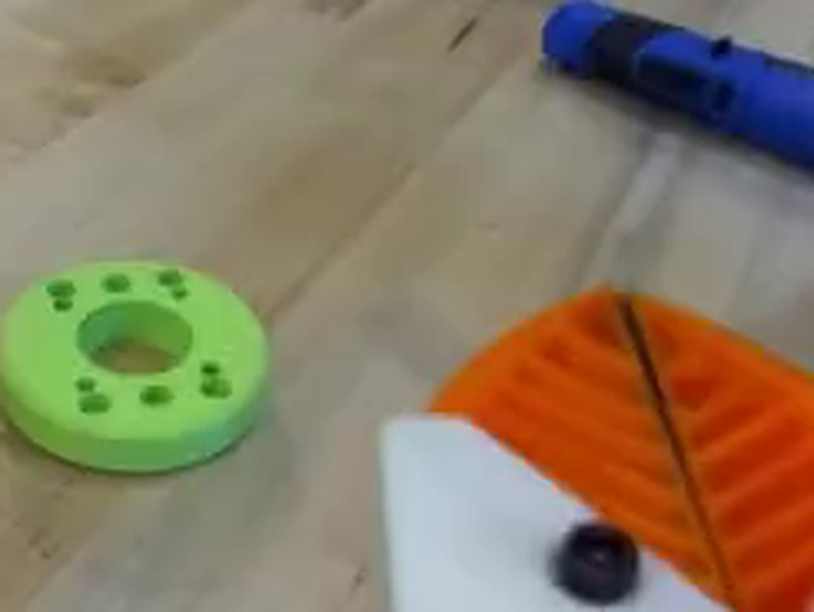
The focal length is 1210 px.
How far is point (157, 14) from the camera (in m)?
0.635
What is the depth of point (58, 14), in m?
0.618
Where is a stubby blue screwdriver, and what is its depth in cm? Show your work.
Position in the image: (749, 88)
Edge pixels: (746, 144), (776, 56)
Size in the image = √((776 - 746)² + (144 - 56)²) = 93 px
Actual size ≈ 4.5 cm
Distance = focal length × actual size / size in the image = 1210 × 4.5 / 93 = 58.5 cm
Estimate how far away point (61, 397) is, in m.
0.369
